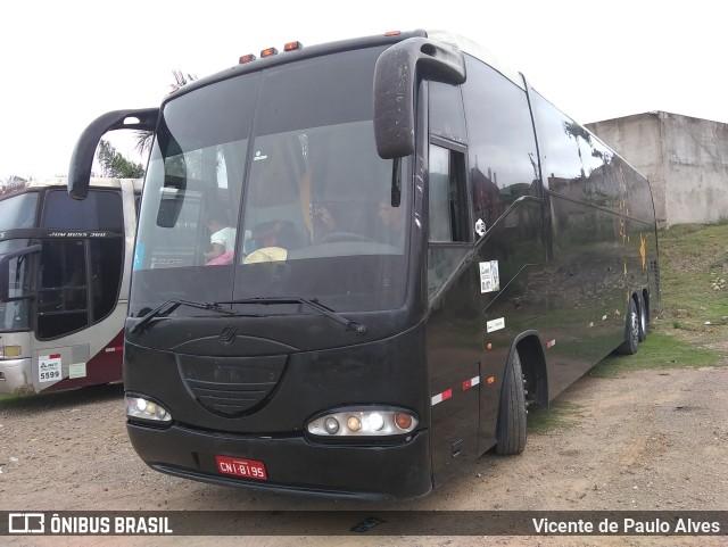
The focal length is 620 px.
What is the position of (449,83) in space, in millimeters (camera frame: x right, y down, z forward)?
(589, -1303, 4258)

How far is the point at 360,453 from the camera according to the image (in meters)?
3.48

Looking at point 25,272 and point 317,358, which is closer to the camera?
point 317,358

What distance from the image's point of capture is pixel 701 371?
8961mm

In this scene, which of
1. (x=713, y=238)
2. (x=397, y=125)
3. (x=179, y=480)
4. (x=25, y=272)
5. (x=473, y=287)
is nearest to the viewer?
(x=397, y=125)

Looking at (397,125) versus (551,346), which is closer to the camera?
(397,125)

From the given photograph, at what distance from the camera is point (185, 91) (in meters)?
4.70

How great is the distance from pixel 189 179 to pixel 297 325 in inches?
61.1

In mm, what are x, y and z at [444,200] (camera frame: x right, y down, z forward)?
(525, -477, 4066)

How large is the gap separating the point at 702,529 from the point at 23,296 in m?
8.17

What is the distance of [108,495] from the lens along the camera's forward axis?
16.5ft

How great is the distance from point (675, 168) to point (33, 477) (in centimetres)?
1925

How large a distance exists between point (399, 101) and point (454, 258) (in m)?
1.20

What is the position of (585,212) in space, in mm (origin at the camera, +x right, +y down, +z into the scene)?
(2696, -748, 7566)

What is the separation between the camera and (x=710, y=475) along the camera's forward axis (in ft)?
15.6

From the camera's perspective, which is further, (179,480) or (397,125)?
(179,480)

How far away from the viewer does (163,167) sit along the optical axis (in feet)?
15.0

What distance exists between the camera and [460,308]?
407cm

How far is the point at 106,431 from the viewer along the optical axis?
7281mm

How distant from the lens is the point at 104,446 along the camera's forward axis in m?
6.60

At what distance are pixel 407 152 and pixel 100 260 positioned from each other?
23.8 feet

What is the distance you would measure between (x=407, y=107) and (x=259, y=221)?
4.08 ft

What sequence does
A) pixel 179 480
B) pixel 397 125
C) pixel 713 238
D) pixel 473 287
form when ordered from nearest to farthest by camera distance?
pixel 397 125
pixel 473 287
pixel 179 480
pixel 713 238
